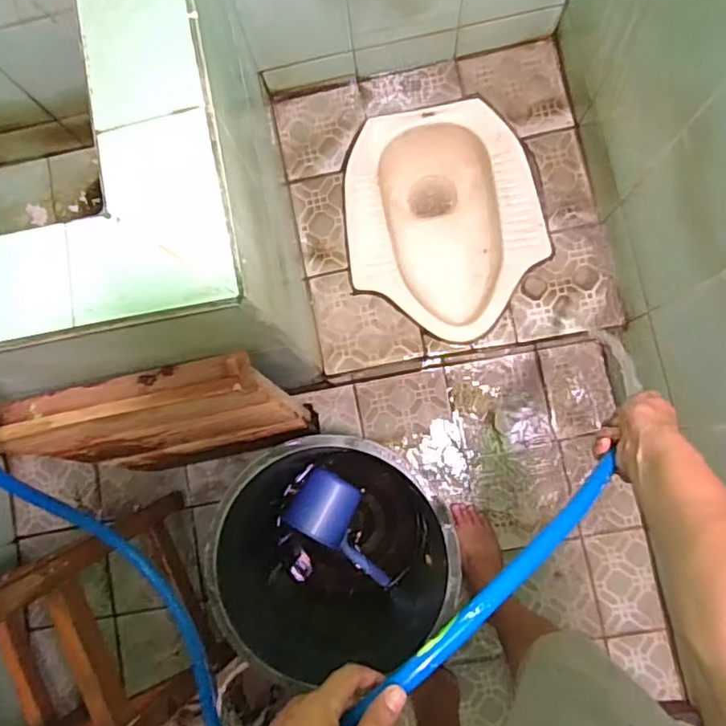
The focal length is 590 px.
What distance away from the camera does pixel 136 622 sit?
1.356m

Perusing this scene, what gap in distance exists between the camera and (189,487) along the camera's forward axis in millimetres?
1364

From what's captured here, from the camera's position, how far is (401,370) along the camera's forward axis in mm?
1351

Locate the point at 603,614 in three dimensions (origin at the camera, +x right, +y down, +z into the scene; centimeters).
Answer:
(49.2, 51.7, 123.7)

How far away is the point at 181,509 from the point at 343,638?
1.467 feet

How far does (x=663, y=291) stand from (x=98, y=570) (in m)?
1.290

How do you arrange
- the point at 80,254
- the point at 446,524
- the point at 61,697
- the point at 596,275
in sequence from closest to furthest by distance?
the point at 80,254, the point at 446,524, the point at 596,275, the point at 61,697

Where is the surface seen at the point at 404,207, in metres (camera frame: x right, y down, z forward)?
(0.090, -0.349, 1.319)

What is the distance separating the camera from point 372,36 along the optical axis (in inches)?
46.25

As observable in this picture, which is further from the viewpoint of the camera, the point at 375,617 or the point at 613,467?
the point at 375,617

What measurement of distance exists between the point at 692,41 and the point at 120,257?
77.4cm

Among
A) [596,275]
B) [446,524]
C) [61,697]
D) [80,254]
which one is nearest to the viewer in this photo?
[80,254]

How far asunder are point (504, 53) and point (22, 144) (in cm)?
106.0

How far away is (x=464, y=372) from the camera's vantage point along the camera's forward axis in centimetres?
130.4

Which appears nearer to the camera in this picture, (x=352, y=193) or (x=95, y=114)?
(x=95, y=114)

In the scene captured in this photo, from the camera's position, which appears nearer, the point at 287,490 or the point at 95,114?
the point at 95,114

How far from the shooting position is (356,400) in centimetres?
132.2

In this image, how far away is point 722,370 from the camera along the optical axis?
2.794 ft

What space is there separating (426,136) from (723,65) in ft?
1.943

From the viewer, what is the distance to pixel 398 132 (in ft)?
3.999

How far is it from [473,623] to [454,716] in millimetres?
786

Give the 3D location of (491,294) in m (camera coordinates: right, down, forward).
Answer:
(0.255, -0.138, 1.183)

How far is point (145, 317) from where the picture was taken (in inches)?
22.38
